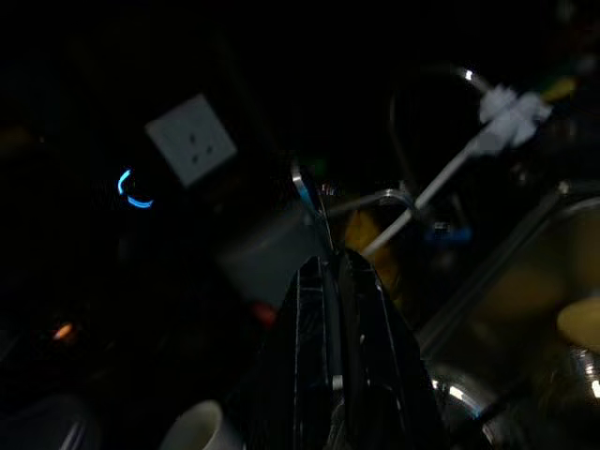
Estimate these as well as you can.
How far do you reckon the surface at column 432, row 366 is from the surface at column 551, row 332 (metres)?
approx. 0.255 metres
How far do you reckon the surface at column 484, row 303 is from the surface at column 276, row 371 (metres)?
approx. 0.547 metres
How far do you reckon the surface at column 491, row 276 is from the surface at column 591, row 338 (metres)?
approx. 0.162 metres
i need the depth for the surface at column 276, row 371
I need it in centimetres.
approx. 6.9 centimetres
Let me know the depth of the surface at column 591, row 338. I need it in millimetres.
approx. 536 millimetres
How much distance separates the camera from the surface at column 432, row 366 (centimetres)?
approx. 48.8 centimetres
